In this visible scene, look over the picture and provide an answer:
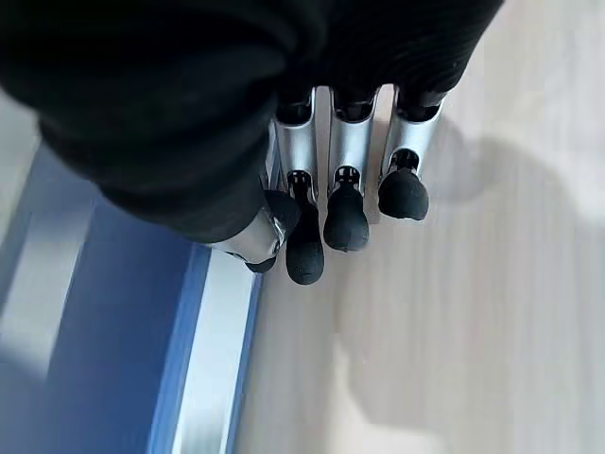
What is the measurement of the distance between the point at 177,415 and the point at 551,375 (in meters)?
0.141

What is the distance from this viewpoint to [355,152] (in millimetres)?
128

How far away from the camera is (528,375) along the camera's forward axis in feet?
0.371

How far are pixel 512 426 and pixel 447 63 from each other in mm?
130

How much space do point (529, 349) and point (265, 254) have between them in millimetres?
109

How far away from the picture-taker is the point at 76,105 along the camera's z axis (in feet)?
0.133

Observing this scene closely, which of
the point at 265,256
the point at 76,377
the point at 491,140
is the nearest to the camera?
the point at 265,256

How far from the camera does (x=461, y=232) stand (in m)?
0.134

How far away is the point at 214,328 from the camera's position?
0.127 meters

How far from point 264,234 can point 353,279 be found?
0.240 feet

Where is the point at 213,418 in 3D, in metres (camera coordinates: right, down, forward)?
(-0.033, 0.078, 0.130)

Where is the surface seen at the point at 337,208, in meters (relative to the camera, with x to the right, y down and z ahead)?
(0.021, -0.014, 0.125)

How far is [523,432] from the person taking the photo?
110 millimetres

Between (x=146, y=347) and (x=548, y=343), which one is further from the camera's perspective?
(x=146, y=347)

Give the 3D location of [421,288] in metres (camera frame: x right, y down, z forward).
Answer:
(0.061, 0.022, 0.137)

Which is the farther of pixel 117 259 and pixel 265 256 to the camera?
pixel 117 259

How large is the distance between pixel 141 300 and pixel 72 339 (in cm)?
6.7

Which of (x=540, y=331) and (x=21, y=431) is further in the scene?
(x=21, y=431)

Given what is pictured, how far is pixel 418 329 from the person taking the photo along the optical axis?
0.439 ft

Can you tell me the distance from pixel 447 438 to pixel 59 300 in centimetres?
22.3

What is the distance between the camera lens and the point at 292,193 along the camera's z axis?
134 mm

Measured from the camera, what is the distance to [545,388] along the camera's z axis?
110 millimetres

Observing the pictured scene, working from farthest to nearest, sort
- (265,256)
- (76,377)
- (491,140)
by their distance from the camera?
(76,377), (491,140), (265,256)
